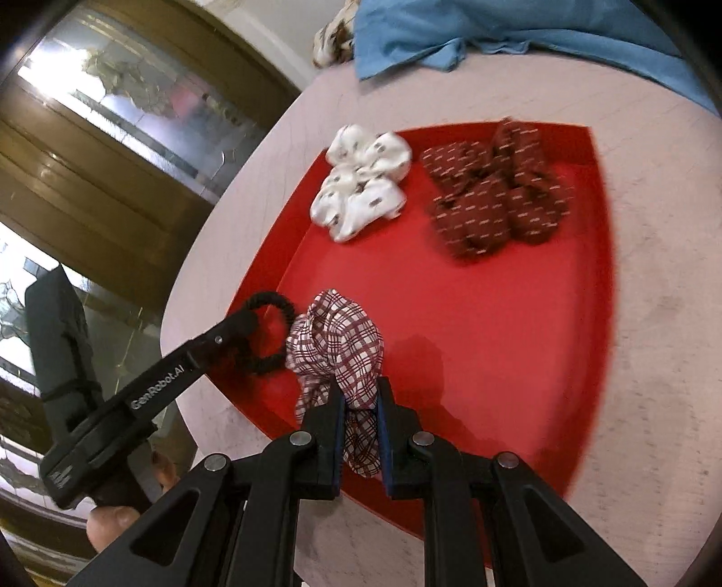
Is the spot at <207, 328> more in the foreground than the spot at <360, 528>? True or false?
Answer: false
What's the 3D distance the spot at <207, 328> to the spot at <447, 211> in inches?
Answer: 11.5 in
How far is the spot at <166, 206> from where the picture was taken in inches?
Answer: 27.4 in
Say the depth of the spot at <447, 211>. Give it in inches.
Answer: 5.4 in
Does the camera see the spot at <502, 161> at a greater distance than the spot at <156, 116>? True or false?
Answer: false
